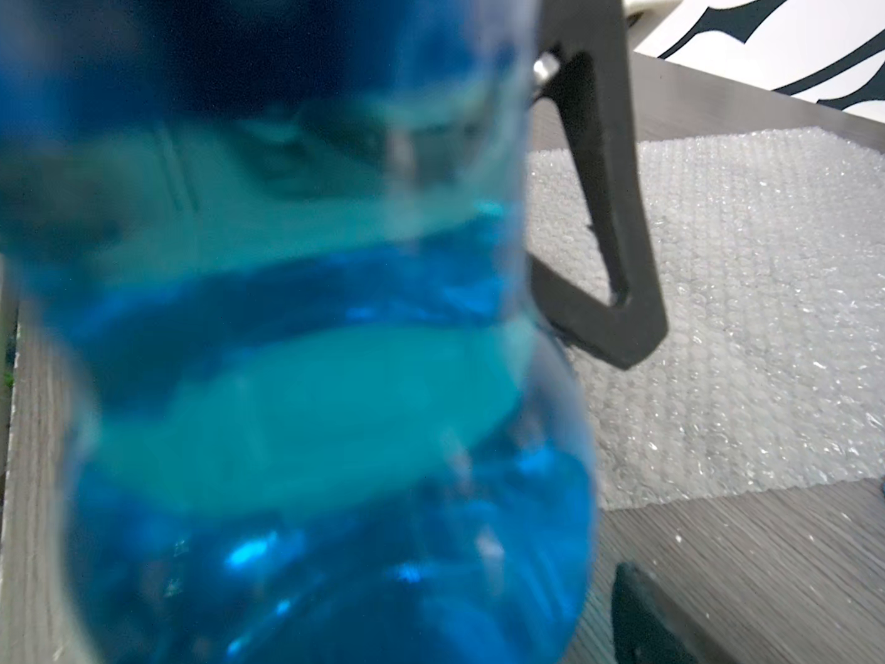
Give the lateral move that would center the gripper on the bubble wrap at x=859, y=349. Measure in mm. Answer in a sentence. -> Taken left-right from the claw, the bubble wrap is located 211mm to the right.
how far ahead along the gripper direction is the bubble wrap
Measure in mm. Answer in a sentence. -> The fingertips would come level with the bubble wrap after a forward move of 129mm.
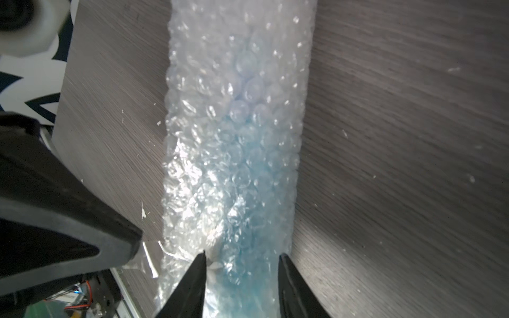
Give the lateral move that would center the gripper on the bubble wrap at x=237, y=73. Measure in mm. Answer in a sentence. -> Taken left-right from the claw, the bubble wrap is located 5mm to the left.
how far ahead along the gripper direction is the bubble wrap
Measure in mm. Answer in a sentence. -> The fingertips would come level with the bubble wrap after a forward move of 30mm.
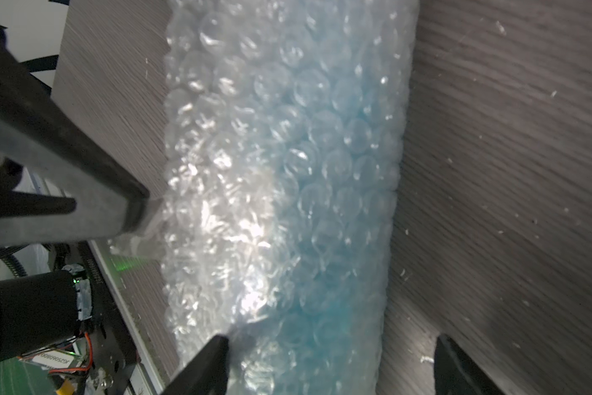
Give the lateral move that would center the gripper on the bubble wrap at x=295, y=7. Measure in mm. Answer in a sentence. -> Taken left-right from the claw, the bubble wrap at x=295, y=7 is located 11mm to the left.
how far ahead along the gripper direction is the bubble wrap at x=295, y=7
Measure in mm. Answer in a sentence. -> The fingertips would come level with the bubble wrap at x=295, y=7 after a forward move of 20mm.
